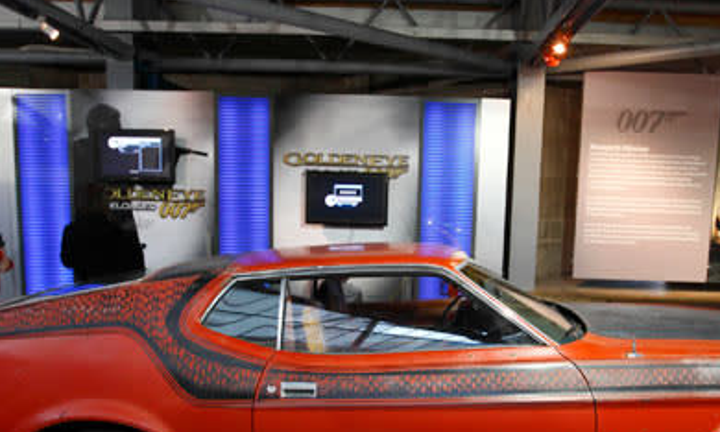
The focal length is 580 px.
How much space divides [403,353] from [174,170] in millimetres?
3992

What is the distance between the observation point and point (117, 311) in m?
2.42

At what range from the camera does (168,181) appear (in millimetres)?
5642

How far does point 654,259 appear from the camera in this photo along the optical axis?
6.40 meters

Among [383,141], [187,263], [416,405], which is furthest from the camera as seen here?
[383,141]

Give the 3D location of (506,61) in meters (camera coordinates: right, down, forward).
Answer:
(1.65, -1.71, 6.52)

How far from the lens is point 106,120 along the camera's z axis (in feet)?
18.7

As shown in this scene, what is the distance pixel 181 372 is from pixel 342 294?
0.70 m

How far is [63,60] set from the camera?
7.82 m

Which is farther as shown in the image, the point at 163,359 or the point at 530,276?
the point at 530,276

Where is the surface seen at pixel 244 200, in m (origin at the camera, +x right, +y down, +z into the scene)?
(-1.10, -0.14, 5.74)

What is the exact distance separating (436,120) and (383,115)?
20.1 inches

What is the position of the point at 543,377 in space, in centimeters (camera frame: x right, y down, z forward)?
(72, 63, 217)

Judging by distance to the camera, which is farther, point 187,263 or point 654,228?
point 654,228

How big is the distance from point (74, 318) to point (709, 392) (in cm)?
255

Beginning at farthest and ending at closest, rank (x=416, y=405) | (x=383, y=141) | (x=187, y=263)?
1. (x=383, y=141)
2. (x=187, y=263)
3. (x=416, y=405)

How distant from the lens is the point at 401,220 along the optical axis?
5623 millimetres

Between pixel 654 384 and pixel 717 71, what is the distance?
268 inches

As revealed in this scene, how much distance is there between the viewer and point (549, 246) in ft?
29.6

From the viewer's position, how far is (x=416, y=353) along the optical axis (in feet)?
7.42

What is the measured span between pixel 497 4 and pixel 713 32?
2608 millimetres

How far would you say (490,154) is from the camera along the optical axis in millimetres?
5481

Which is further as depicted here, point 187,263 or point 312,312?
point 187,263
